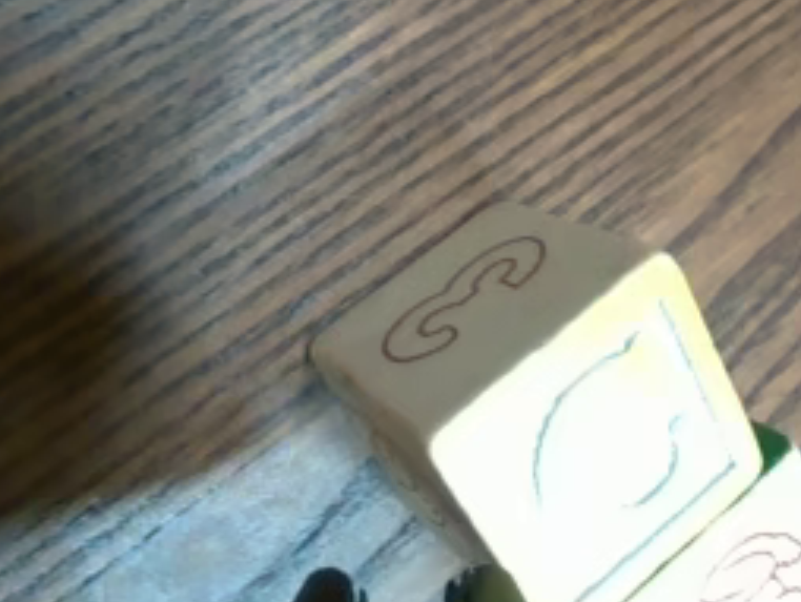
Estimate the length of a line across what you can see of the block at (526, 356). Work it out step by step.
Physical span ≈ 4.0 cm
Edge pixels: (441, 243), (674, 553)
Span in pixels = √((674 − 441)² + (553 − 243)²) = 388 px
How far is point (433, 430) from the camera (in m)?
0.089
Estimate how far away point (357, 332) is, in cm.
11.0
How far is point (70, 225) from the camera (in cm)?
10.0
